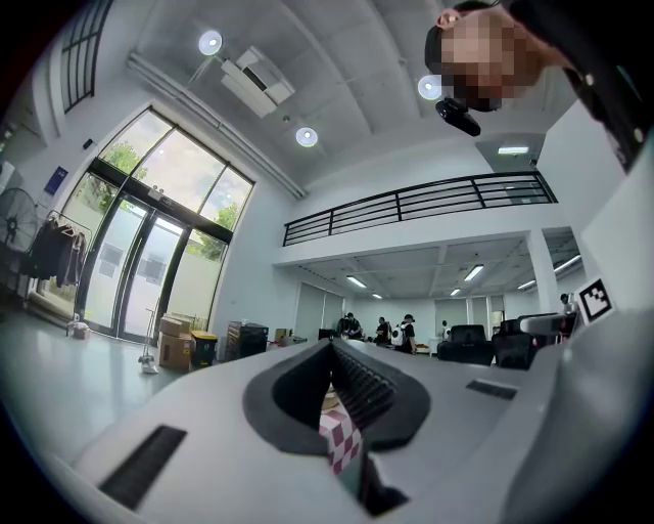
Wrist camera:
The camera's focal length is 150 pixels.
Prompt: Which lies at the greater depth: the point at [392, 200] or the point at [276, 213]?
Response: point at [276, 213]

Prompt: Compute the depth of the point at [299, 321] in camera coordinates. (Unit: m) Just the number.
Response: 4.66

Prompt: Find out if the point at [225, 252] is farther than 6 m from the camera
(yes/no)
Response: No.

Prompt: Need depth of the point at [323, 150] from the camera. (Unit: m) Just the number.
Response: 4.06

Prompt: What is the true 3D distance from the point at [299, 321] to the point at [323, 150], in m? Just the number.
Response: 5.34

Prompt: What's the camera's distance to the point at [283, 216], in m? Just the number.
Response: 4.42

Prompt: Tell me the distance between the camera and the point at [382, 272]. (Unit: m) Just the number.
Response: 4.28

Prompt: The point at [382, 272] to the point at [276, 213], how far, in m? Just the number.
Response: 3.51

